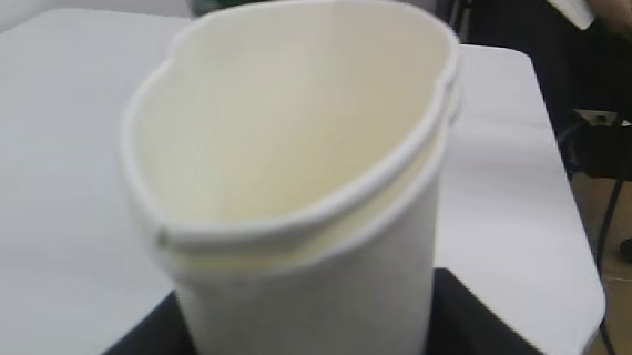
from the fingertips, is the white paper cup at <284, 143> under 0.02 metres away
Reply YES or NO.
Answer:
NO.
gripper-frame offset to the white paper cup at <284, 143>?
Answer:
Left by 0.009 metres; up by 0.034 metres; forward by 0.012 metres.
